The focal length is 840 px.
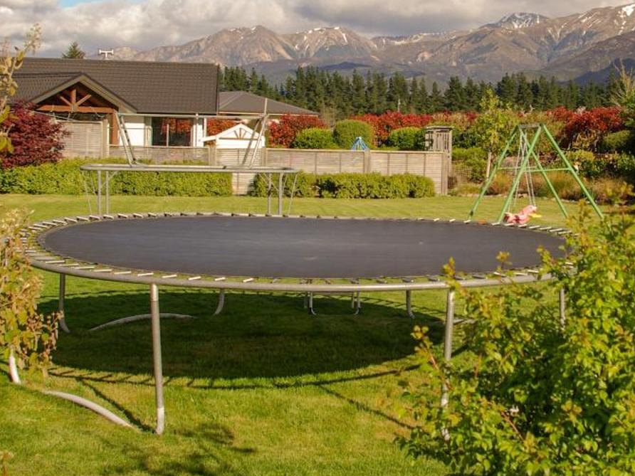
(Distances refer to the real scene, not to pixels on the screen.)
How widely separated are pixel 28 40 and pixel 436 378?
132cm

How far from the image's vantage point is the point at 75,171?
17503 mm

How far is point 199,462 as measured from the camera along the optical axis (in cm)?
401

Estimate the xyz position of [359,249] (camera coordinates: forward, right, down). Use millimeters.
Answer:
(6314, 319, 78)

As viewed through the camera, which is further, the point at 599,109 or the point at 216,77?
the point at 216,77

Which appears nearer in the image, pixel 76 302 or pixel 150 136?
pixel 76 302

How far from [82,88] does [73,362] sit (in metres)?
20.6

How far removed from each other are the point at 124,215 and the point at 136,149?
39.6 ft

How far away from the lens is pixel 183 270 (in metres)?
4.91

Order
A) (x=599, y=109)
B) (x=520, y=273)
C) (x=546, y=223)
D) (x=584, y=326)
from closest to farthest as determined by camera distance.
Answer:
(x=584, y=326) < (x=520, y=273) < (x=546, y=223) < (x=599, y=109)

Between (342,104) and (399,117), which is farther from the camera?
(342,104)

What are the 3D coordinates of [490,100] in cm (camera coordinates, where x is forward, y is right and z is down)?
(2083, 438, -348)

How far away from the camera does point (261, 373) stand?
5.48 meters

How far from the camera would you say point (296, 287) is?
4.26 metres

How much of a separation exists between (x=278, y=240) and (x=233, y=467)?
9.99 feet

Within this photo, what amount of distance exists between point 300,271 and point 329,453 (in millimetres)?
1309

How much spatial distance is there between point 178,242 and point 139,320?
82cm

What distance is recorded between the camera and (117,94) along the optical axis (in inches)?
1086

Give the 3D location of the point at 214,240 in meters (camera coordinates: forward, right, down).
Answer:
(6.78, -0.80, 0.01)

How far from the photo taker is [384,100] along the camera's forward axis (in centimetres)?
6475

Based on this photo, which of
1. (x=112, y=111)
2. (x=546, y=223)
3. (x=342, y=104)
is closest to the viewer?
(x=546, y=223)

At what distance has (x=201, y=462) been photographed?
4.02m

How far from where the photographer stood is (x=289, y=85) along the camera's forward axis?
66.9 meters
